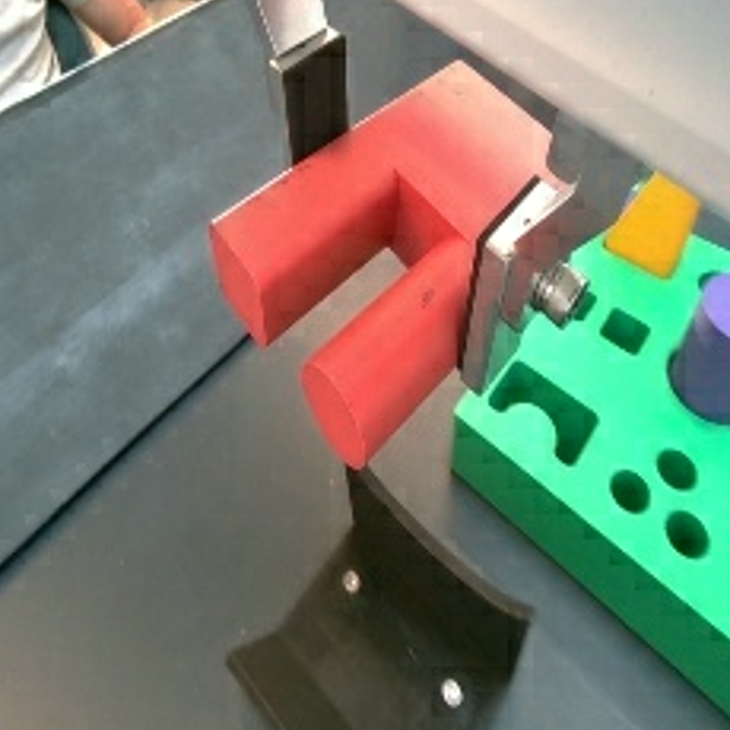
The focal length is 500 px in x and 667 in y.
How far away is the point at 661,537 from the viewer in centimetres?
26.5

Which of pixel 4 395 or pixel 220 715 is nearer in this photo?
pixel 220 715

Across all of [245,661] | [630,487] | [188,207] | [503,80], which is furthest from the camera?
[503,80]

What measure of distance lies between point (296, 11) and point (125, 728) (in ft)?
0.987

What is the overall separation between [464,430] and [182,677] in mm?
208

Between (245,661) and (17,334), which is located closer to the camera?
(245,661)

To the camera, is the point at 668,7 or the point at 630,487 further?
the point at 630,487

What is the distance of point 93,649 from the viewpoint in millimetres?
311

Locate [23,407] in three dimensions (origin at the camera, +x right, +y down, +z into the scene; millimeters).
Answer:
(-244, 23, 355)

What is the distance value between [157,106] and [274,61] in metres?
0.343

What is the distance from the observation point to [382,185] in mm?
144

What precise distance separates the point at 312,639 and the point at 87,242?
28.4cm

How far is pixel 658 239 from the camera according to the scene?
35.4cm

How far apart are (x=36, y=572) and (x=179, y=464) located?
4.15 inches

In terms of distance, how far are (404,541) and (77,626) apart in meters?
0.217

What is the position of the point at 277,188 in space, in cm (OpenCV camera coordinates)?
(-2.4, -3.7, 13.9)

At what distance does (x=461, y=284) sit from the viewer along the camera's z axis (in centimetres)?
12.9

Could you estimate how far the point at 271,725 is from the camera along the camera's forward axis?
9.77 inches

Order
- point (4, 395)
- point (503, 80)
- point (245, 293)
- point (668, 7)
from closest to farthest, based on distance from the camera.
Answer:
1. point (668, 7)
2. point (245, 293)
3. point (4, 395)
4. point (503, 80)

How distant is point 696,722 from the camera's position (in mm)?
264

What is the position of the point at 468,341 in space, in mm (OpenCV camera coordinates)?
(27, -5, 129)

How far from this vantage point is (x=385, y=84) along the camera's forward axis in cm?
53.6

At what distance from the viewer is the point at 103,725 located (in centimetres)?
28.8
